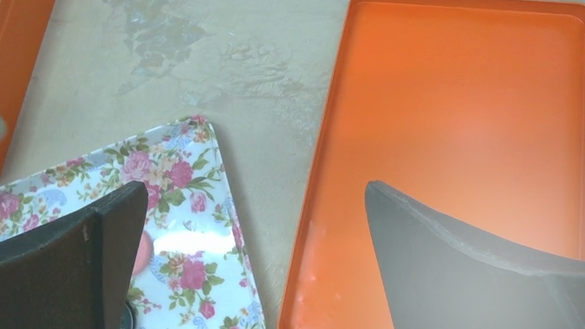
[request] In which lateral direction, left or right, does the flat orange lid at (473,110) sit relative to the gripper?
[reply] Right
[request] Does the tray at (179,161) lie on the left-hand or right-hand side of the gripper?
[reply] Left
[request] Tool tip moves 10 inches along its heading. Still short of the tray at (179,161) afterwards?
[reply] No
